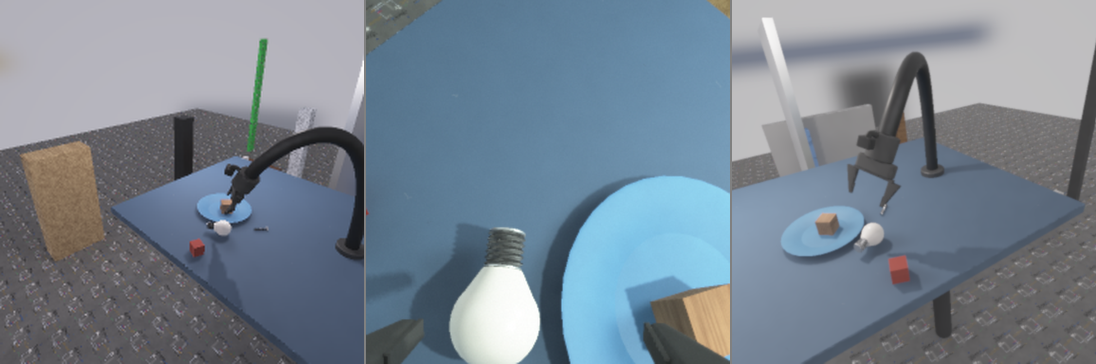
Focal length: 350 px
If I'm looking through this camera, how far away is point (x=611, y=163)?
308 millimetres
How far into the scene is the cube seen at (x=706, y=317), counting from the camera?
225 millimetres
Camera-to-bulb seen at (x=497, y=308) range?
188 millimetres
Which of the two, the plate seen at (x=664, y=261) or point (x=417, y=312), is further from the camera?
The plate seen at (x=664, y=261)
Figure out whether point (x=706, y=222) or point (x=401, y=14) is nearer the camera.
Point (x=706, y=222)
